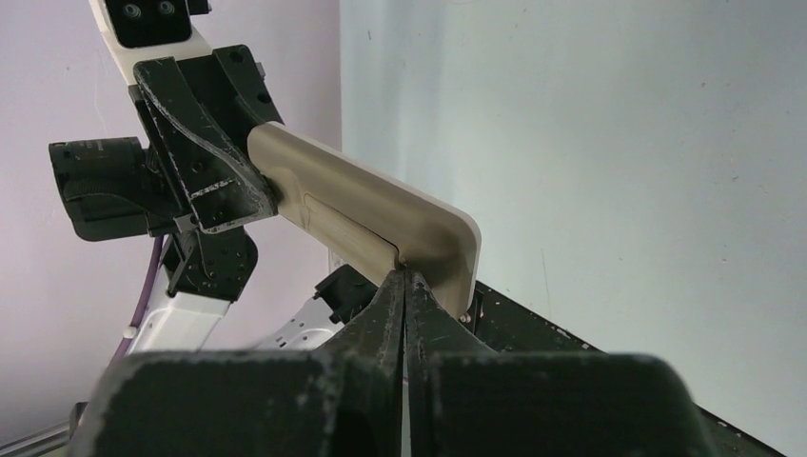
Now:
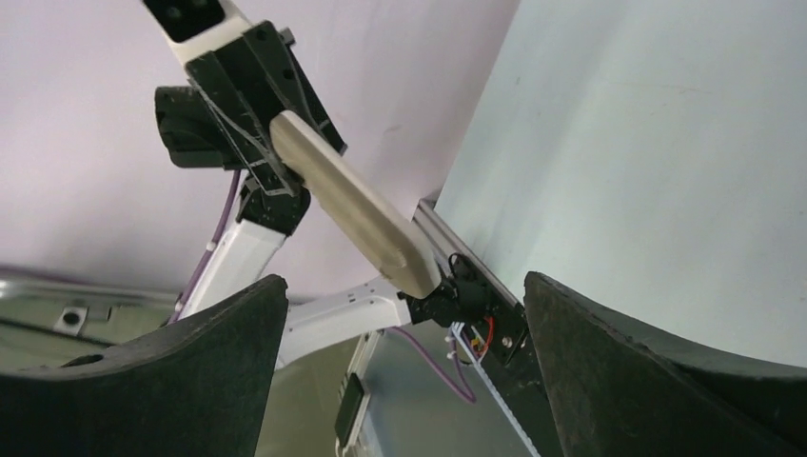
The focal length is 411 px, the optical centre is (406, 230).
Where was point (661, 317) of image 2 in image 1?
[604, 242]
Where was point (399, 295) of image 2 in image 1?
[332, 318]
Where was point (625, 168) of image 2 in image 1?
[511, 94]
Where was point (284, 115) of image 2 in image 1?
moved
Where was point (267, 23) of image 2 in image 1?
moved
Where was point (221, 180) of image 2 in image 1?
[87, 271]
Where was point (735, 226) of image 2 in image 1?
[642, 120]
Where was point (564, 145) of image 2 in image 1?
[441, 89]
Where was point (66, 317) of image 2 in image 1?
out of view
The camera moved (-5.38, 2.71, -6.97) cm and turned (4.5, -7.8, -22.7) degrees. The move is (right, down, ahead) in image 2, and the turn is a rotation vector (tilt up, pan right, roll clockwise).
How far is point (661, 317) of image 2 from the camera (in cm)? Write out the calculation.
In image 1: (604, 242)
Lens distortion: small
With the camera's turn undone = (604, 242) rotated by (-4.5, 7.8, 22.7) degrees = (651, 370)
Shift in y = 370 - 317 = 53 px
Pixels from centre = 370 - 230 = 140 px
Depth = (focal length · move down - pixels from centre · move ahead) / shift = (411 · 2.71 - 140 · (-6.97)) / 53 = (1113.81 - (-975.8)) / 53 = 2089.61 / 53 = 39.4 cm
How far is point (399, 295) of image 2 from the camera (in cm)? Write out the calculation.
In image 1: (332, 318)
Lens distortion: small
With the camera's turn undone = (332, 318) rotated by (-4.5, 7.8, 22.7) degrees = (352, 325)
Shift in x = 352 - 399 = -47 px
Pixels from centre = 352 - 406 = -54 px
Depth = (focal length · move right - pixels from centre · move ahead) / shift = (411 · (-5.38) - (-54) · (-6.97)) / (-47) = (-2211.18 - 376.38) / (-47) = -2587.56 / (-47) = 55.1 cm
